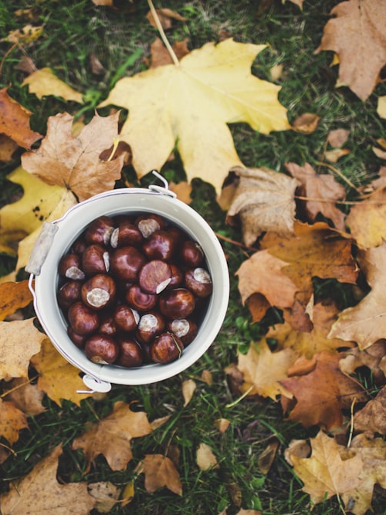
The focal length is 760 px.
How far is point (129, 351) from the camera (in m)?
0.66
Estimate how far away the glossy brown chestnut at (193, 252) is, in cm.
66.4
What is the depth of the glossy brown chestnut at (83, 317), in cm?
65.4
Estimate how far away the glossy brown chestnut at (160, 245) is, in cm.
65.9
